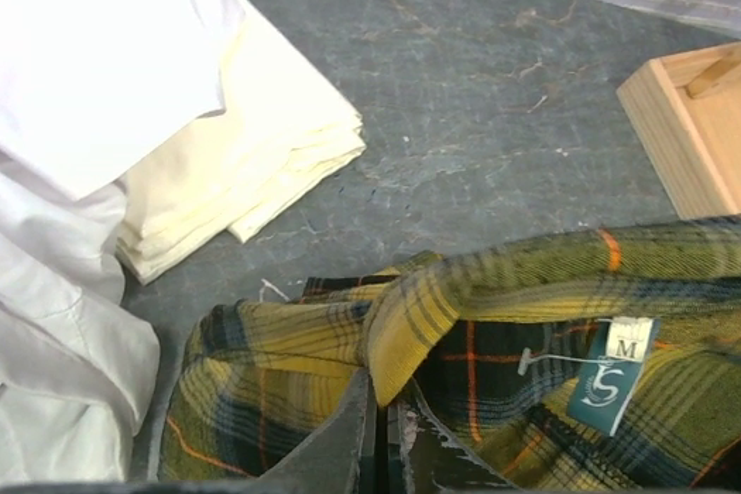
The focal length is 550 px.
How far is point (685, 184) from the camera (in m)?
0.556
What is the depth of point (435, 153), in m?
0.501
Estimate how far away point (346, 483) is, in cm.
7.7
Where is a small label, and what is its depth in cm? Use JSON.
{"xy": [607, 380], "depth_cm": 16.6}
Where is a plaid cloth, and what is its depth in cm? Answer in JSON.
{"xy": [730, 410], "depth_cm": 19.0}
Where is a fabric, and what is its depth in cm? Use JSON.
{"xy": [237, 165], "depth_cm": 42.5}
